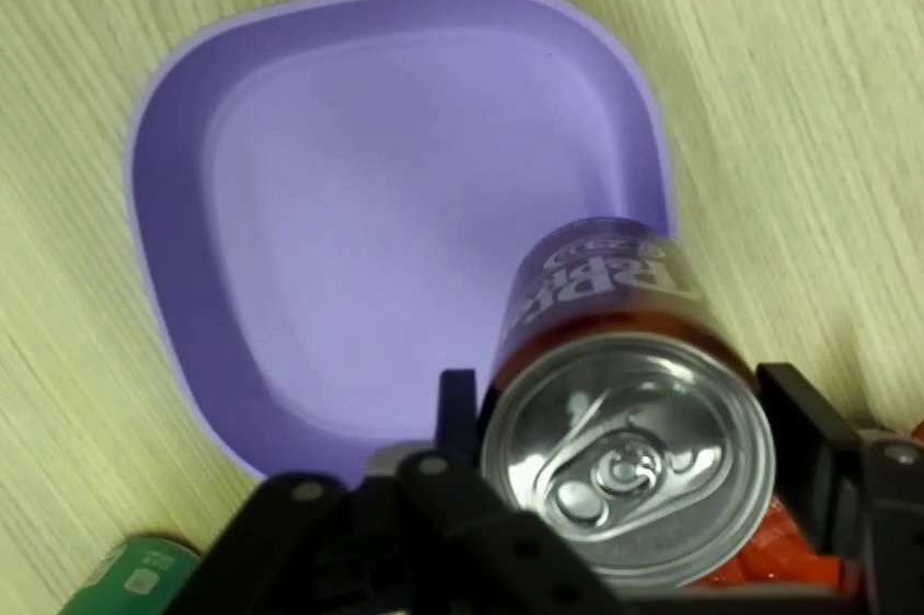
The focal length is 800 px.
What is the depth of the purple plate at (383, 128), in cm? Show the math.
True size ≈ 18.6 cm
Edge pixels: (172, 357), (575, 7)
Apparent size = √((575 − 172)² + (357 − 7)²) = 534 px
Depth = focal length × true size / apparent size = 800 × 18.6 / 534 = 27.9 cm
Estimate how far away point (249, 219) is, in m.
0.301
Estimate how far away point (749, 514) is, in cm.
14.8
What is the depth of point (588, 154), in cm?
28.0
